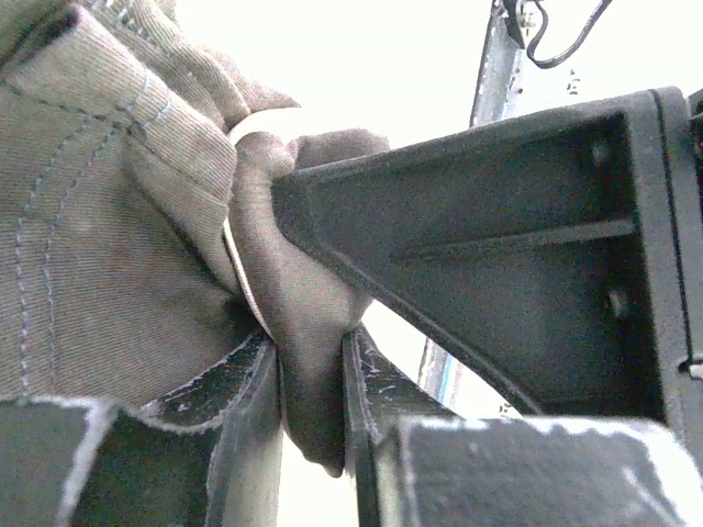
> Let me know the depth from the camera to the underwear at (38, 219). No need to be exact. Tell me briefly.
Estimated at 8 centimeters.
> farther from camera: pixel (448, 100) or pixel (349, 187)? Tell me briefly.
It would be pixel (448, 100).
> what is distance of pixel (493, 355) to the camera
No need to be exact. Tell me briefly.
Estimated at 11 centimeters.
